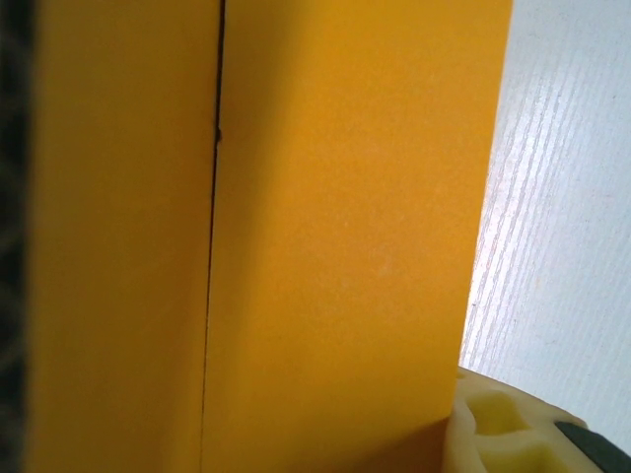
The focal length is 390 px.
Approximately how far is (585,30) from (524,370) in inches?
5.59

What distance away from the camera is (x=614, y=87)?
0.504 ft

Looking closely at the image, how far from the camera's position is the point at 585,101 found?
0.154 m

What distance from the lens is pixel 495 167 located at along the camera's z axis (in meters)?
0.157

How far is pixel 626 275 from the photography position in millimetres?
164

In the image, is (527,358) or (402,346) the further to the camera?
(527,358)

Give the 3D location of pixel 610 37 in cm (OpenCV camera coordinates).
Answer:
(11.8, -7.8, 15.1)

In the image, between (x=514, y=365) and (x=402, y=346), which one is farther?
(x=514, y=365)

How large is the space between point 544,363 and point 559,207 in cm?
6.9

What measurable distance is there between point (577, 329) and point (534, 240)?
0.045 metres

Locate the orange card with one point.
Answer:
(345, 246)

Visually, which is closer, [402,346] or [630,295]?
[402,346]

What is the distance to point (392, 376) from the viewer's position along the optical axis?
0.070 metres

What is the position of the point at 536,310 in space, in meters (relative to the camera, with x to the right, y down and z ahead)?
(0.097, 0.032, 0.166)

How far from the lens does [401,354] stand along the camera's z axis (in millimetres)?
69

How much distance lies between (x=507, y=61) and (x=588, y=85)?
0.113 ft

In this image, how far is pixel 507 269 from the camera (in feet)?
0.536

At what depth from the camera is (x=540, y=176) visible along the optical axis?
0.519 ft
